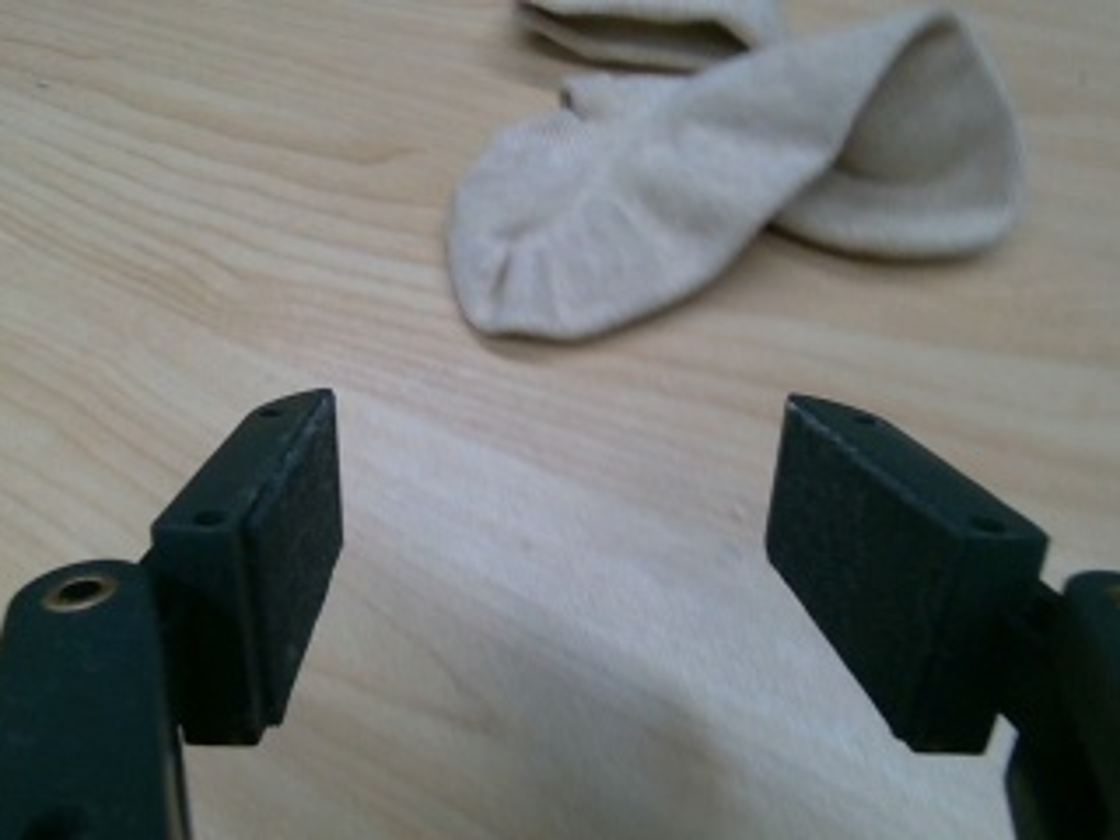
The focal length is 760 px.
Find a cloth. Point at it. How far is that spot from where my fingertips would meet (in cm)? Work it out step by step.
Where the fingertips would meet: pixel (552, 464), depth ≈ 11.2 cm
Cloth: pixel (834, 138), depth ≈ 17.8 cm
Forward = object depth − fingertip depth = 17.8 − 11.2 = 6.6 cm
Right of the fingertips ≈ 7.2 cm
Down from the fingertips ≈ -7.3 cm
Total distance = √(forward² + right² + down²) = √(6.6² + 7.2² + (-7.3)²) = 12.2 cm
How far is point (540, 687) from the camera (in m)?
0.13
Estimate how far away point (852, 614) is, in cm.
8.4
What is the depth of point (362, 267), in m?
0.19
